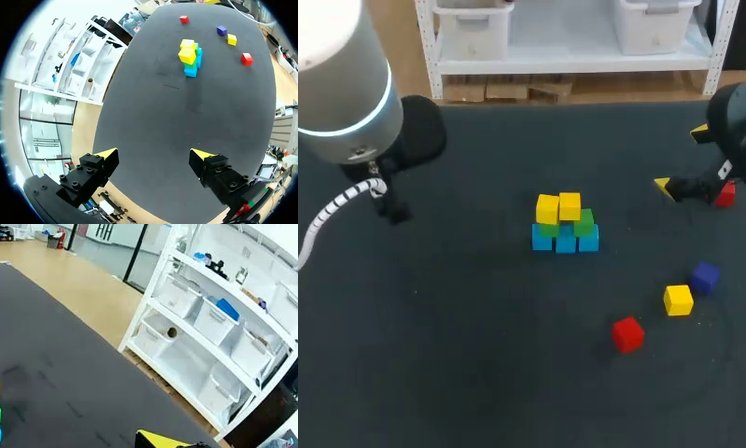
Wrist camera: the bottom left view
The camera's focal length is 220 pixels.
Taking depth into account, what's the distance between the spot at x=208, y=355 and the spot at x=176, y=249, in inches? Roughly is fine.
I get 37 in.
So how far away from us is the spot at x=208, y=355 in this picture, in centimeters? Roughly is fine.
Approximately 193 cm.
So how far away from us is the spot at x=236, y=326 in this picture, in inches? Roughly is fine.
It's roughly 63 in from the lens.
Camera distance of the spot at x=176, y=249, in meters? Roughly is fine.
Around 1.65 m.
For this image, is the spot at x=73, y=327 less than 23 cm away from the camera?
Nope
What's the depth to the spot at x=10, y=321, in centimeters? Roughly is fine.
I'd say 41 cm.
